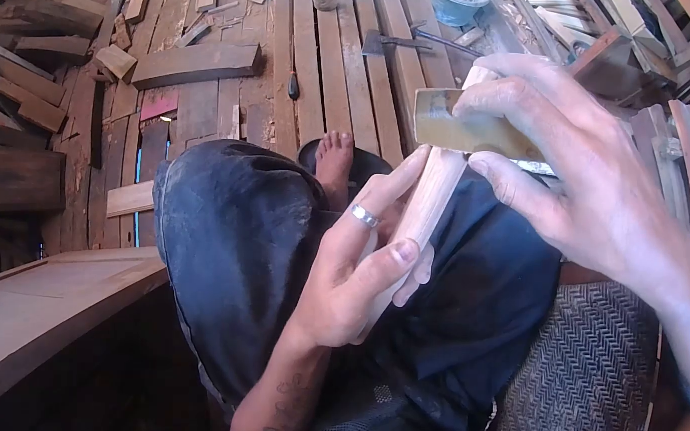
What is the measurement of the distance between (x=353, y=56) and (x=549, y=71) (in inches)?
39.40

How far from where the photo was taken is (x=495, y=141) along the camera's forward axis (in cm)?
17.3

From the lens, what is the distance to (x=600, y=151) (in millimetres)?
101

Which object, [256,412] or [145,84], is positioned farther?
[145,84]

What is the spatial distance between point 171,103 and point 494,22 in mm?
1482

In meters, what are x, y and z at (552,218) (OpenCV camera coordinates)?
(0.112, 0.000, 0.140)

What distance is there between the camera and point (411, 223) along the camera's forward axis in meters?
0.206

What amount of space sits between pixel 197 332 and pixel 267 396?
0.100 metres

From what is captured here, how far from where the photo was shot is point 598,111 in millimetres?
108

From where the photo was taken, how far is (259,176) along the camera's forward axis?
268mm

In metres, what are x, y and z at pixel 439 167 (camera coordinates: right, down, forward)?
(0.059, -0.031, 0.188)

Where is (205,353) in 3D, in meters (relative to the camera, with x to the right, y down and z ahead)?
(-0.161, 0.151, 0.297)

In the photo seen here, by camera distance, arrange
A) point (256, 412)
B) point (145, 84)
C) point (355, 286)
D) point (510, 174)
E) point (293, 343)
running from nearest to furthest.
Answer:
point (510, 174), point (355, 286), point (293, 343), point (256, 412), point (145, 84)

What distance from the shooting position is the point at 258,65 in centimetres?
106.5

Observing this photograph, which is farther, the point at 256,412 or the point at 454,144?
the point at 256,412

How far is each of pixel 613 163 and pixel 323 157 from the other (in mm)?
710

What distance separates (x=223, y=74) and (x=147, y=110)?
370 millimetres

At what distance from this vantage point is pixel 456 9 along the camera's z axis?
1159 millimetres

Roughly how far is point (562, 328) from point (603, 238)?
0.263 meters

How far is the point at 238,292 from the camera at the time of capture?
0.881 feet

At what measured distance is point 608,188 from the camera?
0.101 metres

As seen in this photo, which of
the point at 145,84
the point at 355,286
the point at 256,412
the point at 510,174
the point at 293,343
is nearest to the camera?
the point at 510,174
